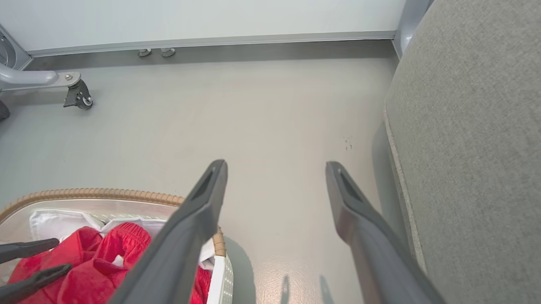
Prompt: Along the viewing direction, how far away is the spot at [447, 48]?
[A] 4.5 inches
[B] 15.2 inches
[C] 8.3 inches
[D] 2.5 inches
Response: C

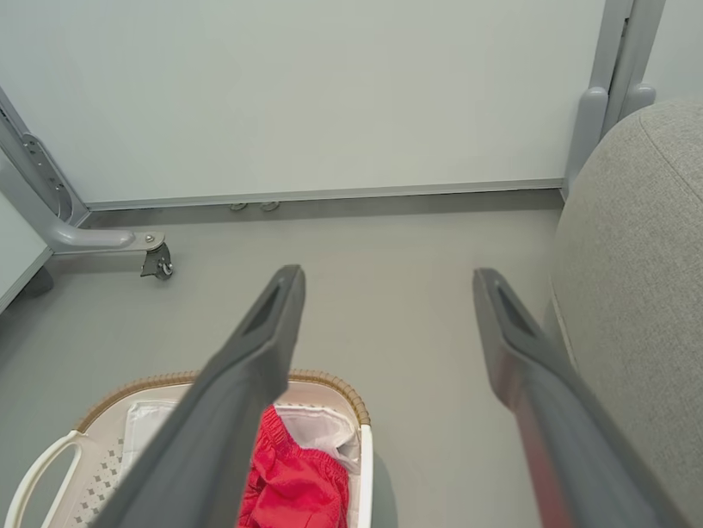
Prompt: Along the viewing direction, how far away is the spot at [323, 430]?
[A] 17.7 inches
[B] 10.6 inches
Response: A

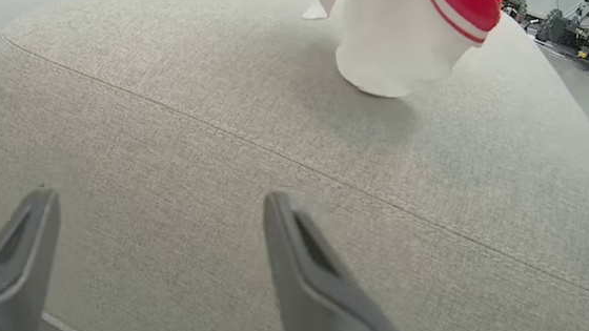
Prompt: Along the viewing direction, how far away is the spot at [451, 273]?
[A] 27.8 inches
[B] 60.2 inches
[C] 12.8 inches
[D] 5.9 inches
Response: C

